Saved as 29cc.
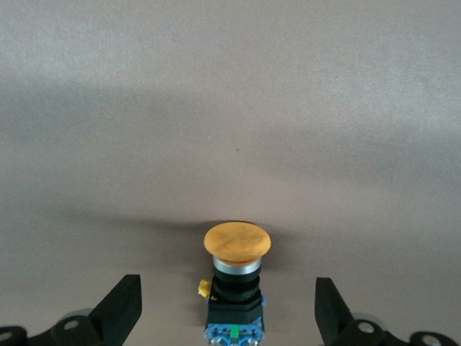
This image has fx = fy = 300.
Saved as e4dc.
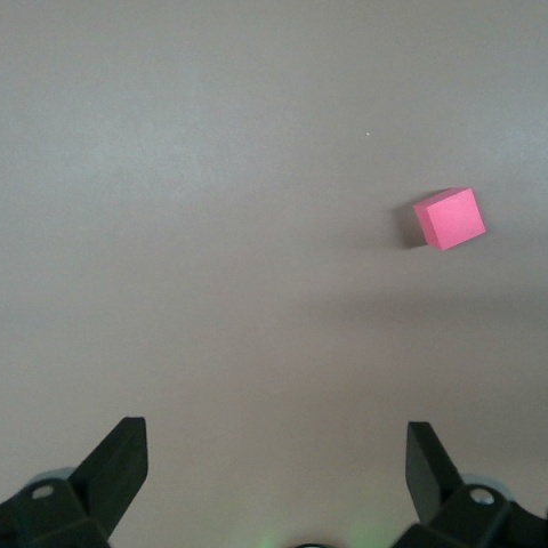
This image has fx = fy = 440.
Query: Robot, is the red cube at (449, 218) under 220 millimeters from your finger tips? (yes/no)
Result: No.
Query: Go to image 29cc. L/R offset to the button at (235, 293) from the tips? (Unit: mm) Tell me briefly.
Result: Maybe 3 millimeters to the right.
